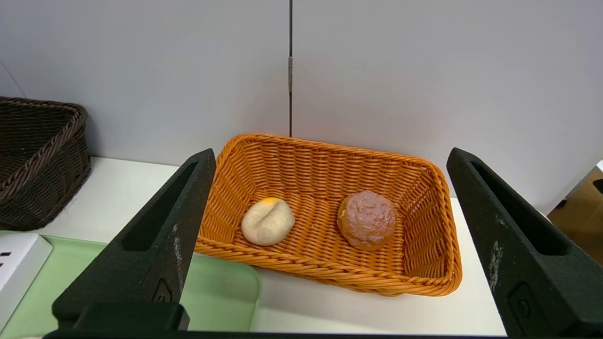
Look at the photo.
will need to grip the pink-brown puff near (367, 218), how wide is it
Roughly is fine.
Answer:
I'd say 7 cm.
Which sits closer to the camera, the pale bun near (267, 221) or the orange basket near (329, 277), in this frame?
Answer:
That's the orange basket.
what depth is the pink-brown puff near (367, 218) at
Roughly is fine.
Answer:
Maybe 37 cm.
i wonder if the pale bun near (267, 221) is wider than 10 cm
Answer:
no
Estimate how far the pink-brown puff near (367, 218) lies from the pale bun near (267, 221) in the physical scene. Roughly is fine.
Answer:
Around 12 cm, point to point.
